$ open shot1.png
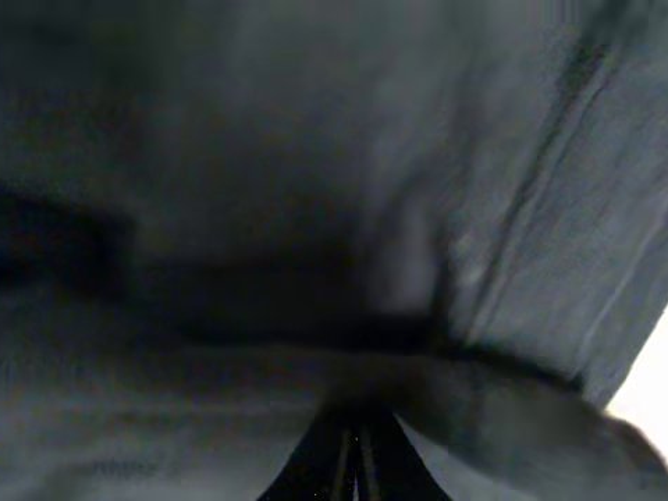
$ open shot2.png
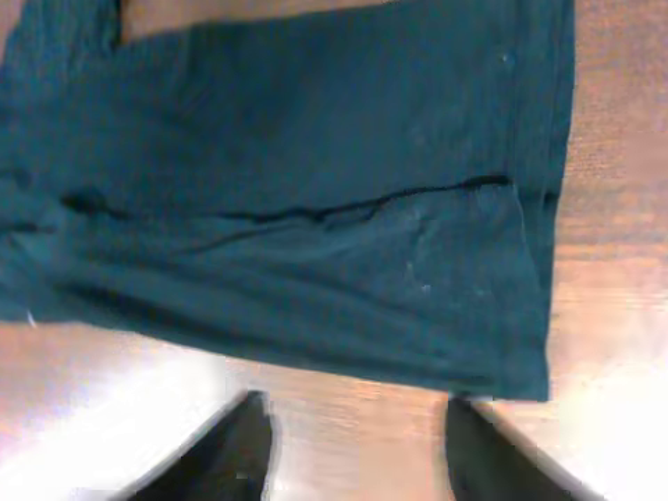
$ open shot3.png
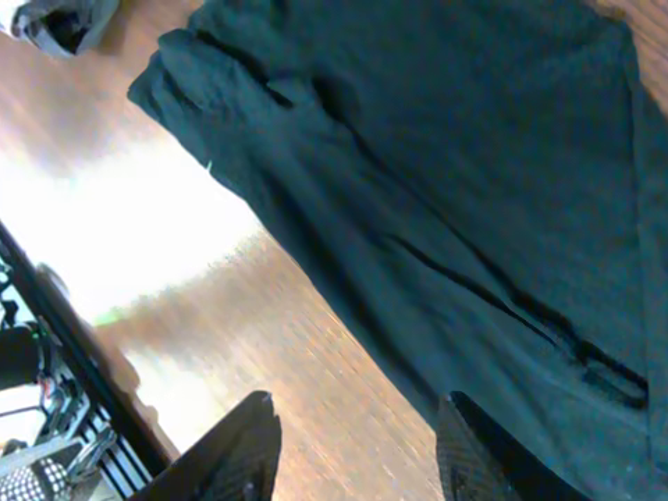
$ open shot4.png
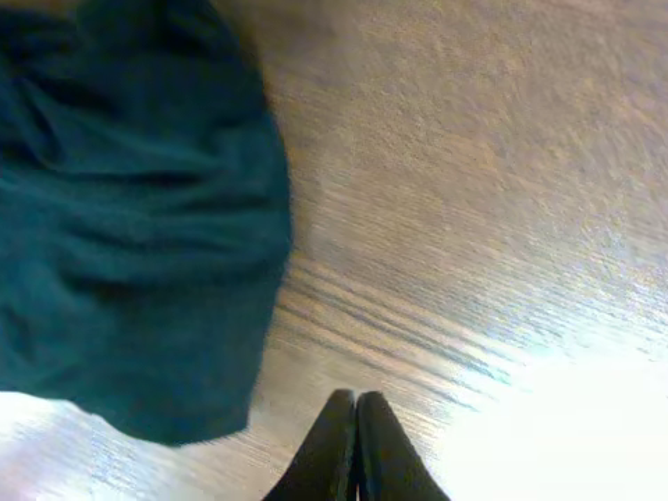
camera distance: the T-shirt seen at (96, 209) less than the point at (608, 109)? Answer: Nope
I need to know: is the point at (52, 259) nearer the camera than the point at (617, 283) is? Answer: Nope
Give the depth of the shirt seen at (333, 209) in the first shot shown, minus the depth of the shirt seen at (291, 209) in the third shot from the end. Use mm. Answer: -234 mm
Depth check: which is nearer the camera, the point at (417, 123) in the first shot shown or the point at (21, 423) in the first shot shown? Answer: The point at (417, 123) in the first shot shown
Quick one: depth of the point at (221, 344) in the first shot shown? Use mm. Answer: Approx. 109 mm
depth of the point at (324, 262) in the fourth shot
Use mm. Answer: Approx. 212 mm
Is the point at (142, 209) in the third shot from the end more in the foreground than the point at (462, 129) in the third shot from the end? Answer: Nope
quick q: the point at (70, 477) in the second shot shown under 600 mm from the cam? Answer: Yep
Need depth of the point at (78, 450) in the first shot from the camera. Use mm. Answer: Approx. 124 mm
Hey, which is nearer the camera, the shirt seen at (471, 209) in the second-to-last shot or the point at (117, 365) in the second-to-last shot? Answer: The shirt seen at (471, 209) in the second-to-last shot
